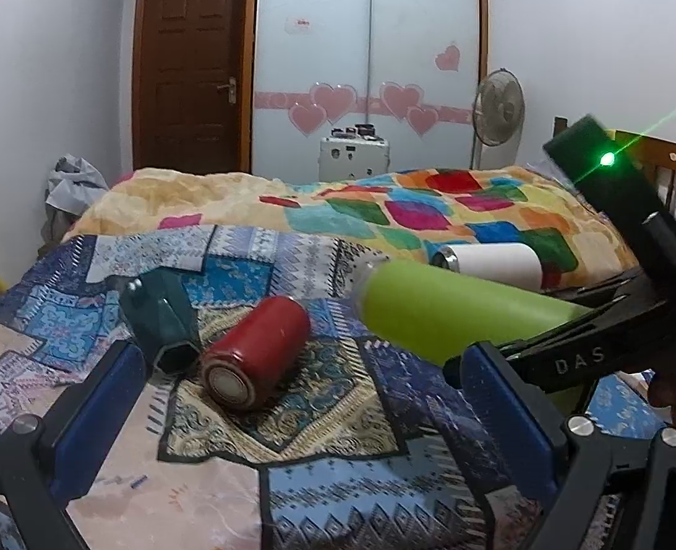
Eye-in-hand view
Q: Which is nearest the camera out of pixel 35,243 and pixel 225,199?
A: Pixel 225,199.
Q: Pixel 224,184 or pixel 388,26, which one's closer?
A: Looks like pixel 224,184.
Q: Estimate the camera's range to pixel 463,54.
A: 2.08 m.
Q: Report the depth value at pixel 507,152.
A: About 2.09 m.
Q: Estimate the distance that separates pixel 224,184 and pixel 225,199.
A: Around 0.15 m, point to point.
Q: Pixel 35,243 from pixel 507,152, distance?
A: ~2.62 m
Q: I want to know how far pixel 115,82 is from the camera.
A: It's 2.15 m away.
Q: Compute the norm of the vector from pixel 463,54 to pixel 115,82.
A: Looks like 2.46 m.
